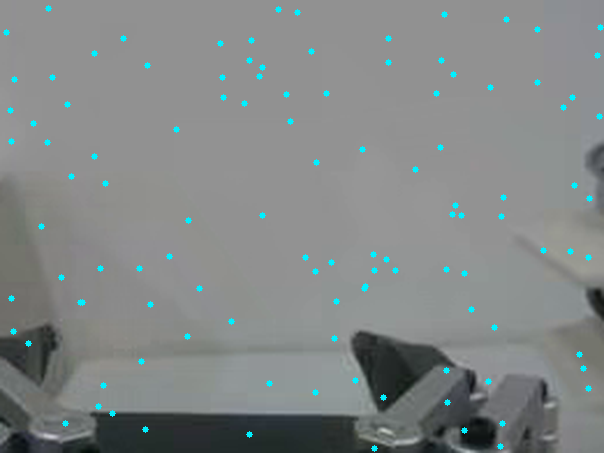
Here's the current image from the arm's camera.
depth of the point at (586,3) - 71.5 centimeters.
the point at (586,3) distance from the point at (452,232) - 23.7 centimeters.
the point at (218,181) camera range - 76.2 centimeters.
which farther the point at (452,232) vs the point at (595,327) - The point at (452,232).
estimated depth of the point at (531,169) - 74.8 centimeters.
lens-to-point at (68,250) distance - 78.2 centimeters.
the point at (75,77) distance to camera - 74.6 centimeters.
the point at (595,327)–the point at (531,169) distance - 36.2 centimeters.
